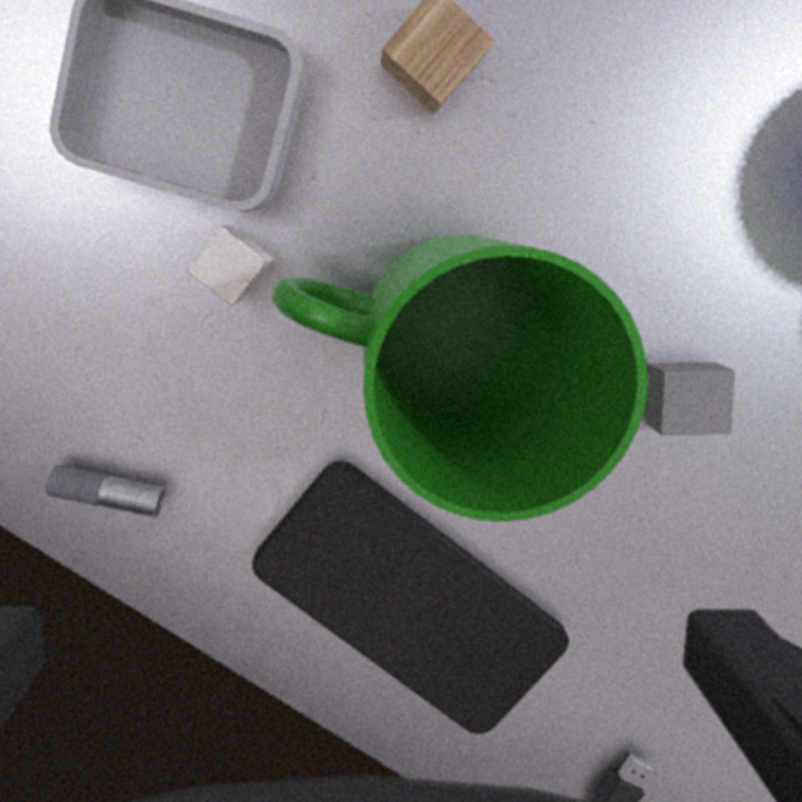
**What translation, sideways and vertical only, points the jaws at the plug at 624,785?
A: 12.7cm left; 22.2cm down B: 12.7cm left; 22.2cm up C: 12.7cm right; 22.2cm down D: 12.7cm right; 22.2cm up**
C

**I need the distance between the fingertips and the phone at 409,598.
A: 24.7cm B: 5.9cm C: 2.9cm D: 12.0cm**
A

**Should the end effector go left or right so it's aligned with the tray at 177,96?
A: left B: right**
A

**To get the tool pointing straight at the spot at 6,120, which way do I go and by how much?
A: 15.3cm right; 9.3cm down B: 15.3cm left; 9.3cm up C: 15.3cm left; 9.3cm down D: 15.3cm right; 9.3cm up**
B

